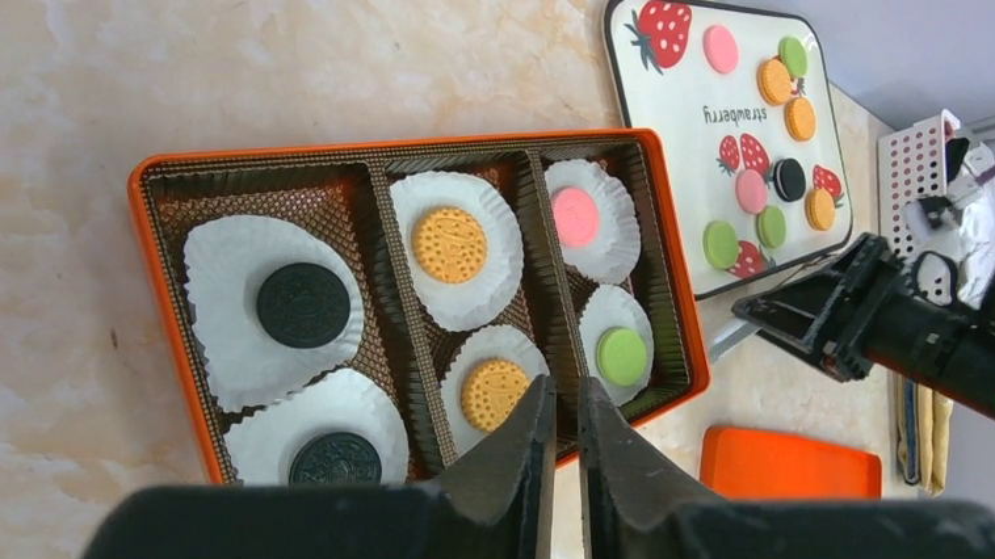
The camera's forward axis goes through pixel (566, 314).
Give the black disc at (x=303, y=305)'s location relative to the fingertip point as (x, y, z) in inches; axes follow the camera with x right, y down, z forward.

(-5.5, -1.0, 5.9)

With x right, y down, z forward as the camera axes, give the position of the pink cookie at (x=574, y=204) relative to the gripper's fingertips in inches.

(0.2, -4.0, 10.8)

